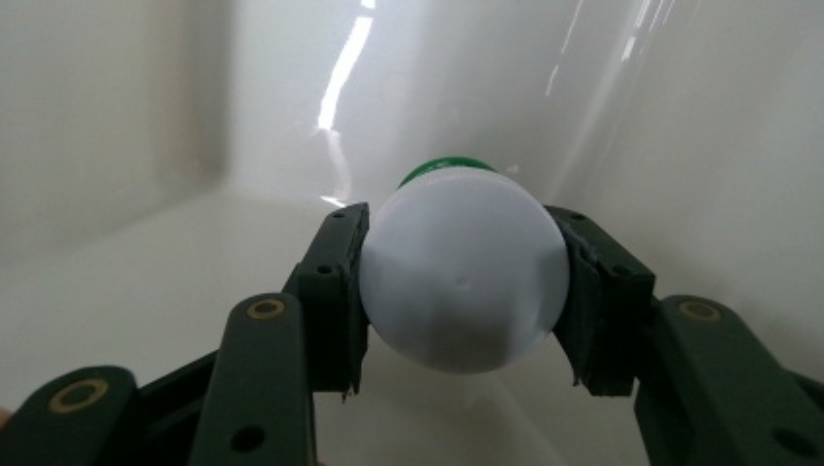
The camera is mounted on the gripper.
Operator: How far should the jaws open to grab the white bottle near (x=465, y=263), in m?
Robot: 0.043
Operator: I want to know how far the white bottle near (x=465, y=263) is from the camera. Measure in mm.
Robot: 85
